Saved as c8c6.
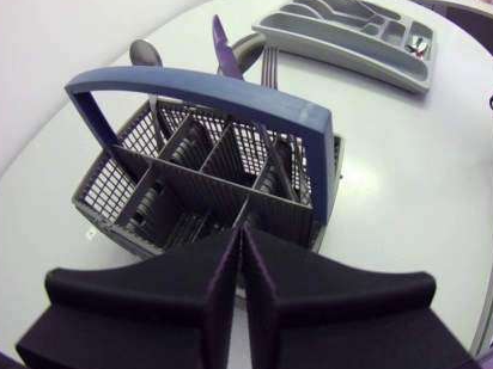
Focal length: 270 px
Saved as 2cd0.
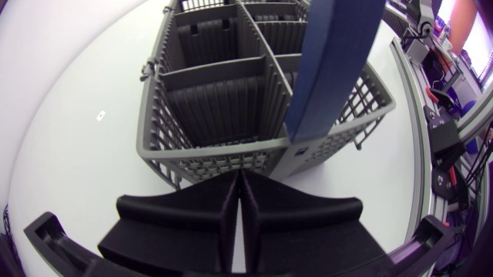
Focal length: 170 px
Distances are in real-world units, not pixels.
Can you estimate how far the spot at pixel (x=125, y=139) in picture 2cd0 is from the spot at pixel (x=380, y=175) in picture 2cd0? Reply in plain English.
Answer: 34.6 cm or so.
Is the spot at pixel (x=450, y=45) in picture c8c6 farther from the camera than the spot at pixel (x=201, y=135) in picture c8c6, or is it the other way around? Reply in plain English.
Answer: The spot at pixel (x=450, y=45) in picture c8c6.
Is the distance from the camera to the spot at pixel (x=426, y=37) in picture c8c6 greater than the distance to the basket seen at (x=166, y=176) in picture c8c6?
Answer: Yep.
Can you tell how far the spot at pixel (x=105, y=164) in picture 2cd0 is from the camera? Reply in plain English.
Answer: Estimated at 18.3 cm.
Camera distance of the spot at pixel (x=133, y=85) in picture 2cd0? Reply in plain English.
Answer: It's about 25.2 cm away.
